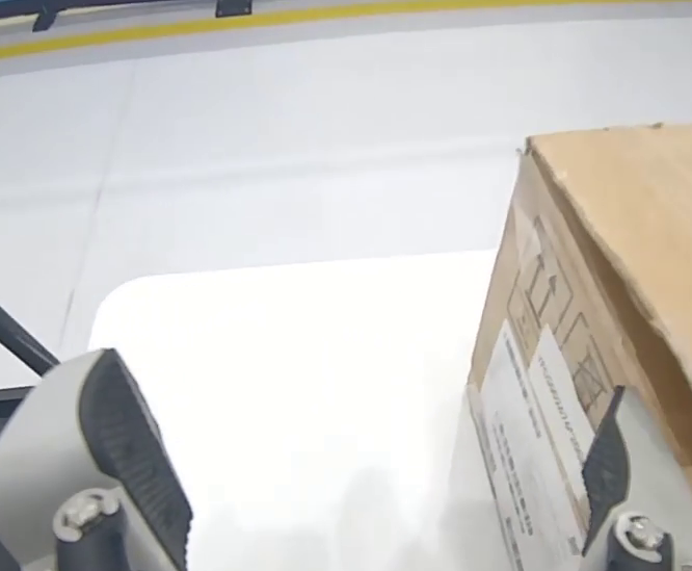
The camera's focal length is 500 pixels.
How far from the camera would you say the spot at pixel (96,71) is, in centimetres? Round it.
188 cm.
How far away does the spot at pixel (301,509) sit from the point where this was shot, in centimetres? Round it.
25 cm.
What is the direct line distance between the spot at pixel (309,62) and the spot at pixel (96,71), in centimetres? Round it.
76 cm.
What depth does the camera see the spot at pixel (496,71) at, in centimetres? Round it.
171 cm.
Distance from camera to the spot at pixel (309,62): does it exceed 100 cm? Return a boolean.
True
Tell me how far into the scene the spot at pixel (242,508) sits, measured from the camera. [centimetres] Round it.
25 cm.
